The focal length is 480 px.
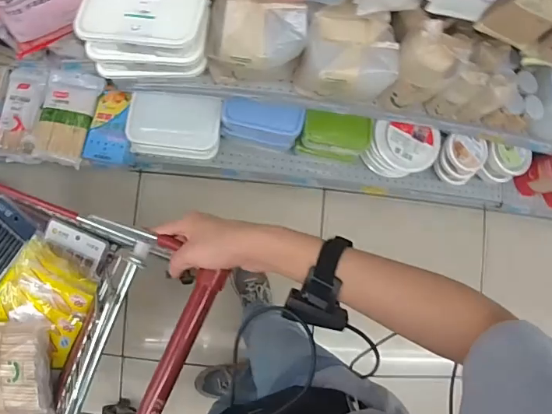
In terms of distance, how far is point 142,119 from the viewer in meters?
1.268

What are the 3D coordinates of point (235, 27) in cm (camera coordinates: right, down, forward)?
(-7.7, -35.2, 89.0)

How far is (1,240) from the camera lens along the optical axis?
78.4cm

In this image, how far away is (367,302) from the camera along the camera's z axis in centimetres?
44.5

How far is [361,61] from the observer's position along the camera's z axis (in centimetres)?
90.3

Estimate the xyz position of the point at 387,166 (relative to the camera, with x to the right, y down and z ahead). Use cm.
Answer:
(32.3, -12.0, 136.5)

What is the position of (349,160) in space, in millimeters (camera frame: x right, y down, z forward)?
(215, -137, 1383)

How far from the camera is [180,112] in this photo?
1230 mm

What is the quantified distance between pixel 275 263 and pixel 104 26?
634 mm

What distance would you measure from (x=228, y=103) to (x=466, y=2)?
66.2 cm

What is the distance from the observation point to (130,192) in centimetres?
152.3

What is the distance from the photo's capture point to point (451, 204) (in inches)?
61.35

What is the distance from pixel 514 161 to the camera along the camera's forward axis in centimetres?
134.5

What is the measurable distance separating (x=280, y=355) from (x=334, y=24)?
0.636 meters

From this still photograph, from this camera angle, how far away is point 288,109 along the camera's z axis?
46.89 inches
